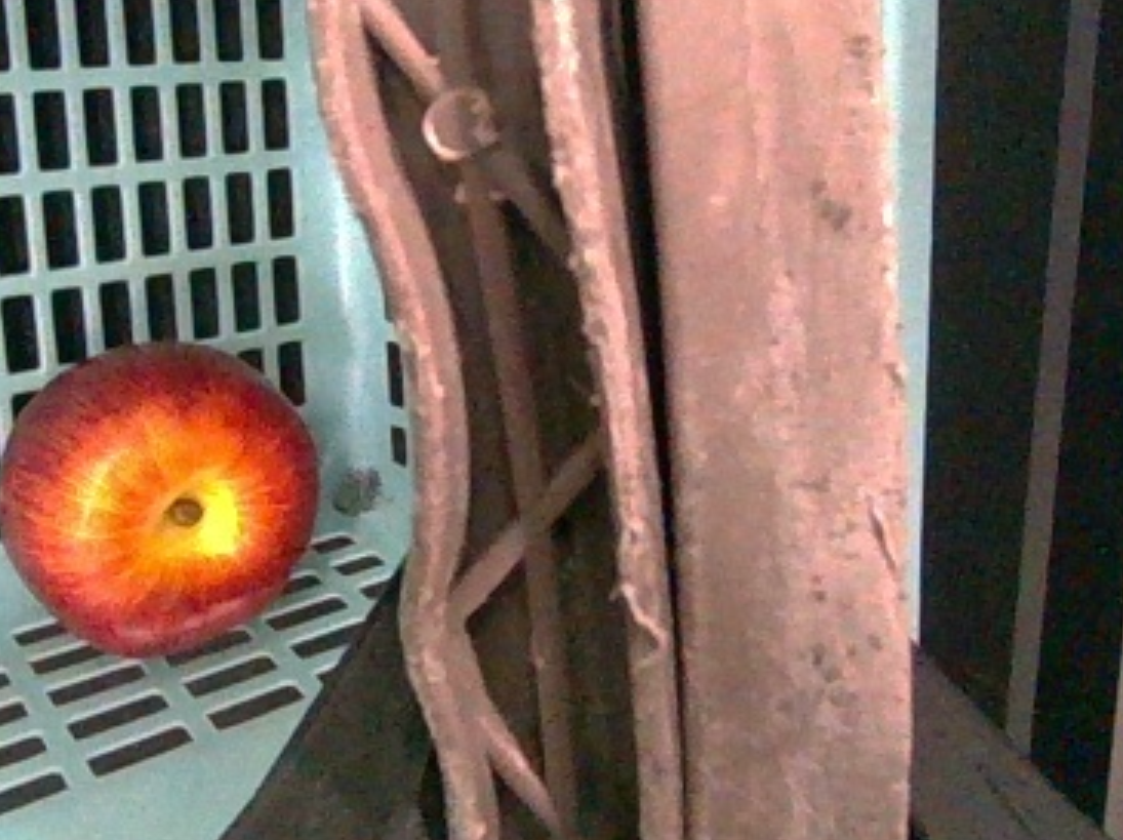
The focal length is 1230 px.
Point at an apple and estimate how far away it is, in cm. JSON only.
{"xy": [158, 500], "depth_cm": 30.8}
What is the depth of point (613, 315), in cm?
6.7
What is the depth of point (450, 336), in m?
0.073
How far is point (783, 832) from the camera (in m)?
0.066
